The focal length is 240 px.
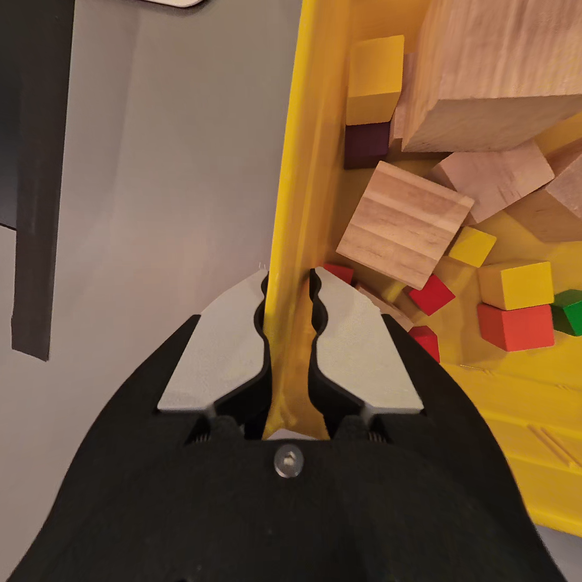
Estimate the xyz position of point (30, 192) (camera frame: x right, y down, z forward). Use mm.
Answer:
(-244, -92, 229)

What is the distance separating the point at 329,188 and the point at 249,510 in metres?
0.15

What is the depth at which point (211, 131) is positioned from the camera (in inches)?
7.43

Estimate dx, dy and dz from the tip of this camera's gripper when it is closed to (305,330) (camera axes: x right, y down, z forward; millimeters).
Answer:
(8, 34, 6)

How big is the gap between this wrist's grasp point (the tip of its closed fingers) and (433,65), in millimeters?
106

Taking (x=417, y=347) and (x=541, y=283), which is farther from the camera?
(x=541, y=283)

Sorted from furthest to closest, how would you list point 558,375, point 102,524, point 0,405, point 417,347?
point 0,405
point 558,375
point 417,347
point 102,524

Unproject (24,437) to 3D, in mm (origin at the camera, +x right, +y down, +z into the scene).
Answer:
(-318, 175, 291)

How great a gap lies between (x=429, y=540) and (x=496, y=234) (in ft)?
0.59

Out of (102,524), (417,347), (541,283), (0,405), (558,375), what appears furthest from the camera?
(0,405)

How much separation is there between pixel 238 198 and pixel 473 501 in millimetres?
201

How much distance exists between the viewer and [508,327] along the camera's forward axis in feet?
0.48

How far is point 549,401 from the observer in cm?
15.3

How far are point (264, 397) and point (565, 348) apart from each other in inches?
8.33

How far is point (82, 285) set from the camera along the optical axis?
23.6cm

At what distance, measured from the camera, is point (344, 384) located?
6.8cm

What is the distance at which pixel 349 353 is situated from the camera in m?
0.08

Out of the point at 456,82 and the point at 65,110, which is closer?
the point at 456,82

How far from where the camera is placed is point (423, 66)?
105 mm

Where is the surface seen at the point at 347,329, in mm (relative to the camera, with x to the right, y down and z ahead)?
(20, 14, 86)

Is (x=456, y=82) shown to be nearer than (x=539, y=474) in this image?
Yes

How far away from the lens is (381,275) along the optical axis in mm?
177

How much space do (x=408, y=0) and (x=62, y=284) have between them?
1.090 ft

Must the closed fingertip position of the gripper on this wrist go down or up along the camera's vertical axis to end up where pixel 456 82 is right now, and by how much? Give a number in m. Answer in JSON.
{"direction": "up", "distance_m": 0.063}

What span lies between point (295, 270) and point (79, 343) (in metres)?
0.27

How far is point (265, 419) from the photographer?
0.11m

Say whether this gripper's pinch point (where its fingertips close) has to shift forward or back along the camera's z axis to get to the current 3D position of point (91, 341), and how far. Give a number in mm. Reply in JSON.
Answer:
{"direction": "forward", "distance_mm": 103}
